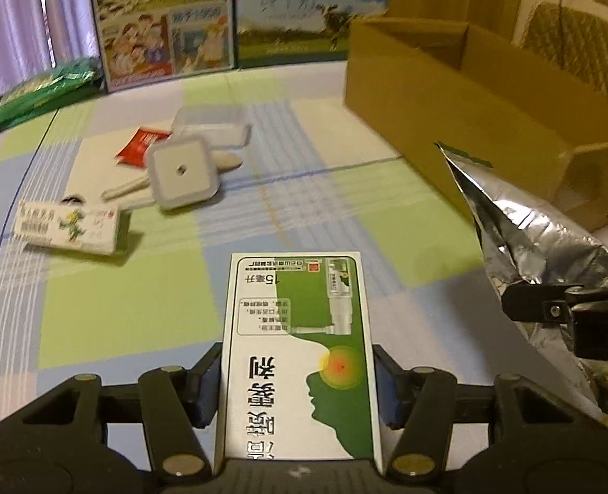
Q: What's the distance to the spot at (308, 225) from the camera position? Answer in a sentence.
A: It's roughly 0.354 metres from the lens.
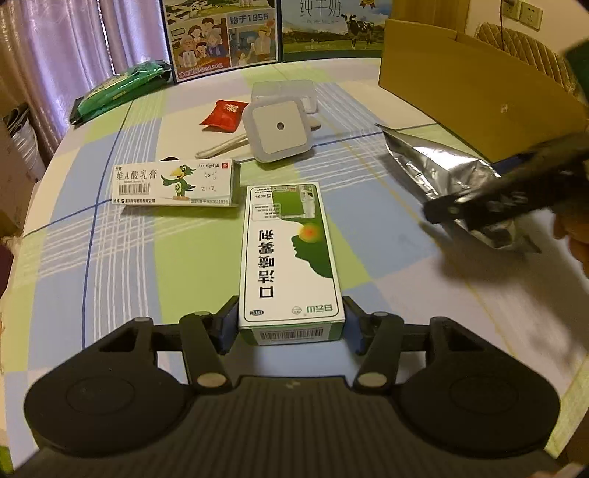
Q: What's the distance to the spot at (114, 65) from the camera position? Answer in a sentence.
A: It's roughly 0.948 metres from the lens.
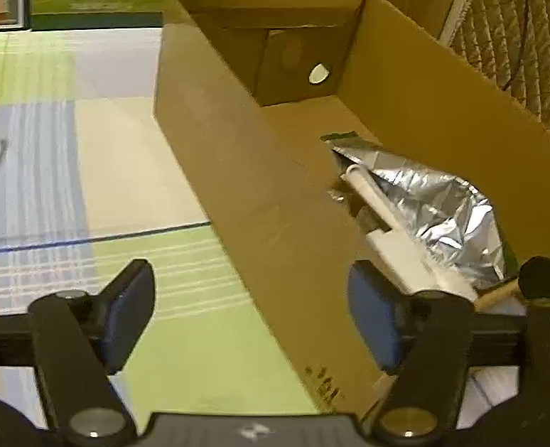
Q: What's the distance to the spot at (131, 196) from the camera position? Answer in a sentence.
A: It's roughly 0.406 metres from the lens.
